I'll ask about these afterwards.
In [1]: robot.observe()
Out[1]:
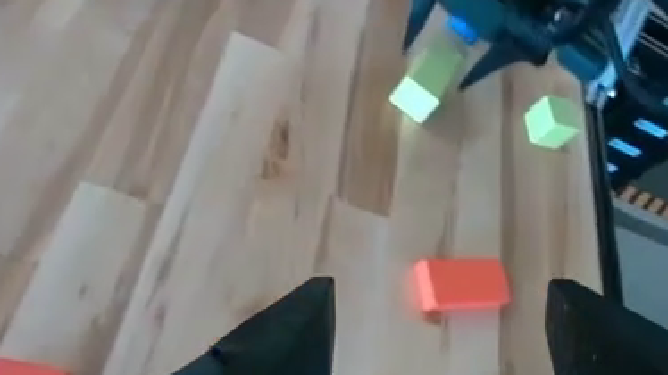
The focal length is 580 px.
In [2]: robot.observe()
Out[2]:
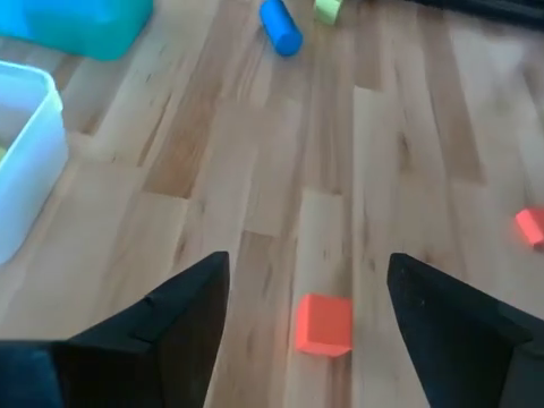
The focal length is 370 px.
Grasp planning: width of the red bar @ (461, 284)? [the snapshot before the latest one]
It measures about 3.2 cm.

